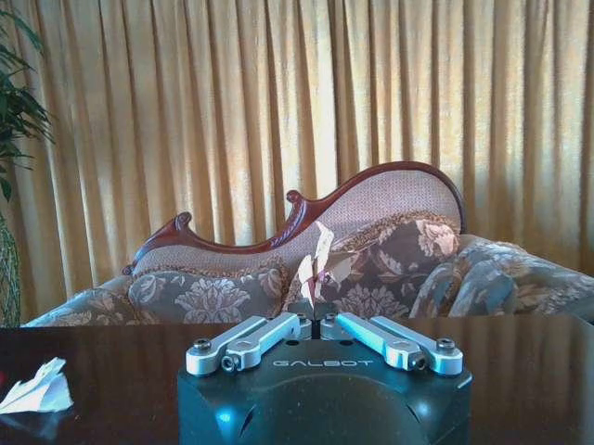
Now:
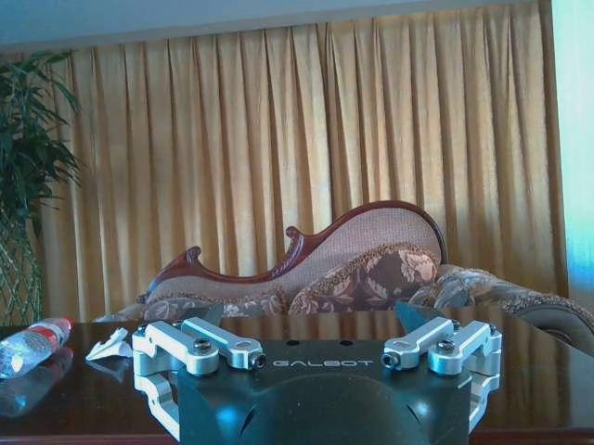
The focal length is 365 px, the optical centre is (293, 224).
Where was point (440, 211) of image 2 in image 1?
[457, 174]
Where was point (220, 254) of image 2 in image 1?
[214, 219]
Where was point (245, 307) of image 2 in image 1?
[241, 282]
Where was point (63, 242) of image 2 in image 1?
[42, 205]
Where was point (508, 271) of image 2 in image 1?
[527, 240]
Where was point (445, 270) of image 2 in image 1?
[467, 242]
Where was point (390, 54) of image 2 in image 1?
out of view
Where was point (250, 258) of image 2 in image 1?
[247, 224]
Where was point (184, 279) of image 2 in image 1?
[173, 249]
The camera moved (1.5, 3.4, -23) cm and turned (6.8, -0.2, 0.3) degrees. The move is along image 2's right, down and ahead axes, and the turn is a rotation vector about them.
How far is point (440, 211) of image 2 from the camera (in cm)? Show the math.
In image 1: (457, 174)
Lens distortion: small
Without the rotation = (457, 174) rotated by (-6.8, 0.2, -0.3) degrees = (457, 217)
Disparity in x = 457 - 440 = 17 px
Pixels from centre = 457 - 293 = 164 px
Depth = (focal length · move right - pixels from centre · move ahead) / disparity = (365 · 1.5 - 164 · (-23)) / 17 = (547.5 - (-3772)) / 17 = 4319.5 / 17 = 254.1 cm
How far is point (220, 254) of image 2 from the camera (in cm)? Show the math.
In image 1: (214, 219)
Lens distortion: small
Without the rotation = (214, 219) rotated by (-6.8, 0.2, -0.3) degrees = (215, 263)
Disparity in y = 263 - 254 = 9 px, too small to triangulate
Depth ≈ 258.9 cm
